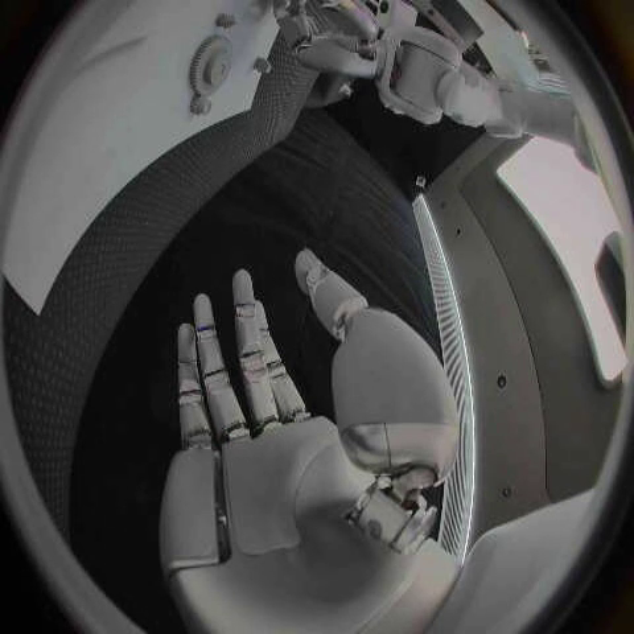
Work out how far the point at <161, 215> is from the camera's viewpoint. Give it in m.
0.20 m
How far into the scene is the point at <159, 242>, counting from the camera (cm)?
22 cm
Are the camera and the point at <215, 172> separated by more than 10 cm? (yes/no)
yes
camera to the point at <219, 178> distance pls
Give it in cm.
32 cm
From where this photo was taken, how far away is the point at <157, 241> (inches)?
8 in
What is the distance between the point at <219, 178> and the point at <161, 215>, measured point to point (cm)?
18 cm
